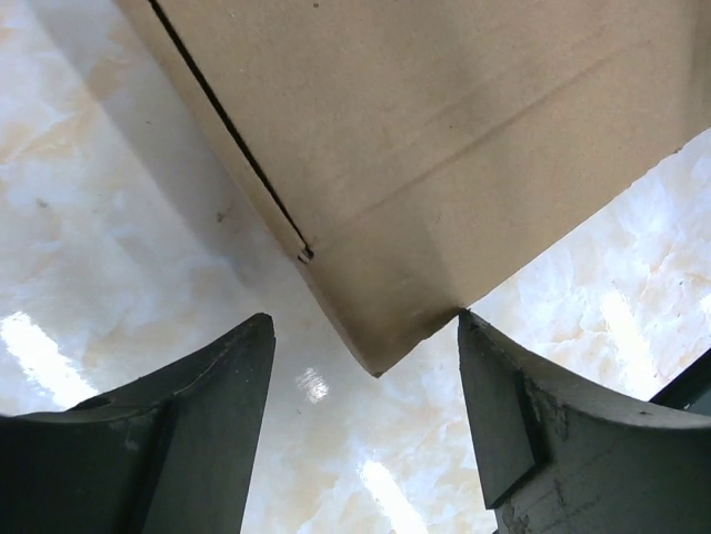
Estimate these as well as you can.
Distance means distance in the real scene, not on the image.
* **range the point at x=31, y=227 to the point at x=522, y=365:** 15.0 cm
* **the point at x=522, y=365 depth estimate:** 9.5 cm
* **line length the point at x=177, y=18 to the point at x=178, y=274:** 8.4 cm
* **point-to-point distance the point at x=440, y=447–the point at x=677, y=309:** 15.1 cm
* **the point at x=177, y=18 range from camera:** 9.5 cm
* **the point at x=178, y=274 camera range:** 15.2 cm
